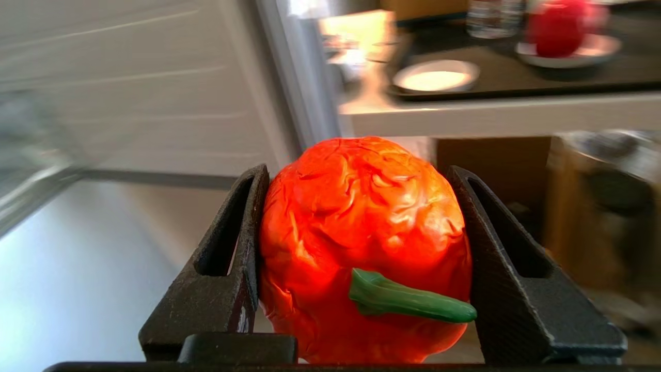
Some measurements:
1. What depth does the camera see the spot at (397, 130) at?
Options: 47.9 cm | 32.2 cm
47.9 cm
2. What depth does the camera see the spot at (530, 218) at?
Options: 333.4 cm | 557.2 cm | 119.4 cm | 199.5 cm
119.4 cm
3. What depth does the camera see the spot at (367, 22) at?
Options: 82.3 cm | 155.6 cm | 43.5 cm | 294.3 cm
82.3 cm
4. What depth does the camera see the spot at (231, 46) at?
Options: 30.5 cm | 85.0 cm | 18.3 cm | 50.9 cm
30.5 cm
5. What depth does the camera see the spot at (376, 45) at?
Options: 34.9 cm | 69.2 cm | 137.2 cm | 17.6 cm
69.2 cm
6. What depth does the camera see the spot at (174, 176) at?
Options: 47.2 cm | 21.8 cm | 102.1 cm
47.2 cm
